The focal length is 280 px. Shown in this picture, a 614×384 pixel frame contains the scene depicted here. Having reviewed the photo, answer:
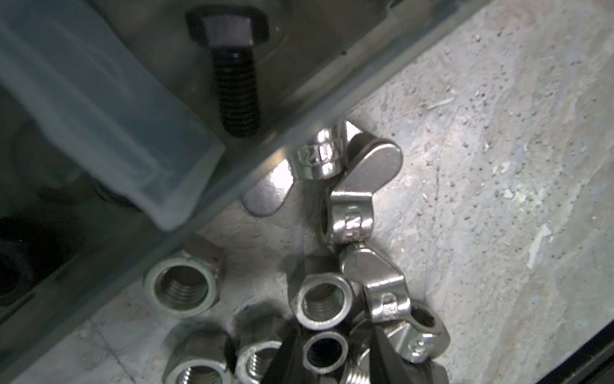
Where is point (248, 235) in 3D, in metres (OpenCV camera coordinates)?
(-0.021, 0.015, 0.110)

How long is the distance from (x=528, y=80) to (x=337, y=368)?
5.35 inches

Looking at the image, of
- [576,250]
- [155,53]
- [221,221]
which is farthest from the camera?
[576,250]

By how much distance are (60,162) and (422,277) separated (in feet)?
0.47

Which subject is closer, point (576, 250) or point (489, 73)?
point (489, 73)

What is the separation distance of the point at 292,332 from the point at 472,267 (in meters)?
0.09

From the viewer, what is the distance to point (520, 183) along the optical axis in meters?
0.12

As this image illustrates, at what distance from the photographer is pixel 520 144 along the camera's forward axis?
112 millimetres

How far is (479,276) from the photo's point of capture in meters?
0.13

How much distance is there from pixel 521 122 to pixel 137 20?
142 millimetres

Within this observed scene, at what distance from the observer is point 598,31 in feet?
0.33

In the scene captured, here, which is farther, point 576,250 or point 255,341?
point 576,250

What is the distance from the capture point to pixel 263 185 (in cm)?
9.1

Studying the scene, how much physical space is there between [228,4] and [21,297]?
0.337 ft

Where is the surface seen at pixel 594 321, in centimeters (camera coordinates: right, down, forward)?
(17.0, 7.2, 15.1)

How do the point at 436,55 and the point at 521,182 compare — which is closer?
the point at 436,55

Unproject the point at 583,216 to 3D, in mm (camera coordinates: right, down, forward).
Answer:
(138, 11, 127)

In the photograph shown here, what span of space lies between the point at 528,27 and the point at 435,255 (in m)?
0.09

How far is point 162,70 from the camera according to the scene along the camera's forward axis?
0.291 feet

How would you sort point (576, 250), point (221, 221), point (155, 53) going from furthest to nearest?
1. point (576, 250)
2. point (221, 221)
3. point (155, 53)

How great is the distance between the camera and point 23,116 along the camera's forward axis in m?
0.09

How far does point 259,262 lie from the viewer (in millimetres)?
114

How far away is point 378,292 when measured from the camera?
0.351 ft
